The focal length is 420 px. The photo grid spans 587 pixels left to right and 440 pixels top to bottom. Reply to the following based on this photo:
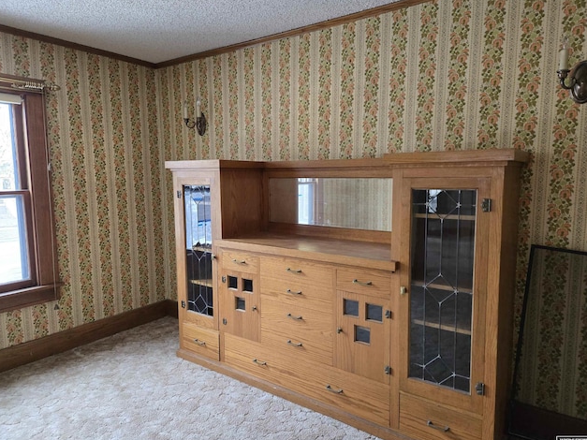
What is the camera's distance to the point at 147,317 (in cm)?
404

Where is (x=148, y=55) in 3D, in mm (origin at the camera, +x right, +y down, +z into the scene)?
(-1295, -1466, 3692)

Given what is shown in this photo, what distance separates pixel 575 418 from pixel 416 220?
139 centimetres

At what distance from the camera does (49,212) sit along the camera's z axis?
10.7 ft

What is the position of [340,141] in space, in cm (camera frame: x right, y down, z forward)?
(33, -55, 294)

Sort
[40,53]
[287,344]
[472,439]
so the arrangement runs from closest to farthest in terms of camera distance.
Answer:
[472,439] → [287,344] → [40,53]

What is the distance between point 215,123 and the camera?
3670 millimetres

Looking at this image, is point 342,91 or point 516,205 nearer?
point 516,205

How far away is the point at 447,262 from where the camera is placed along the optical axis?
2060 millimetres

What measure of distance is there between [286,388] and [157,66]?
10.3 ft

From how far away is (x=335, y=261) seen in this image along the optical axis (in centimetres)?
235

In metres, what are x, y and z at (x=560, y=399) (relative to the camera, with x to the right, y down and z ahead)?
(1.46, 0.98, 2.29)

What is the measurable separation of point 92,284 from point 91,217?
581 mm

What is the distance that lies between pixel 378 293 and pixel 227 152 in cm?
198

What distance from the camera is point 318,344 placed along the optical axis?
98.3 inches

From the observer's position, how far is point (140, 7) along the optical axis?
262 cm

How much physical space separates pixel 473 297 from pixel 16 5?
313 cm

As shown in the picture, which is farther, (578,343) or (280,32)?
(280,32)

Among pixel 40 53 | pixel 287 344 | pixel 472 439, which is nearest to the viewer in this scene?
pixel 472 439

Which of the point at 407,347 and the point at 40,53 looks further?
the point at 40,53

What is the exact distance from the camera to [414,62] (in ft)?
8.48

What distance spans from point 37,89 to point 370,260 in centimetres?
279

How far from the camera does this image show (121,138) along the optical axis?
3.77m
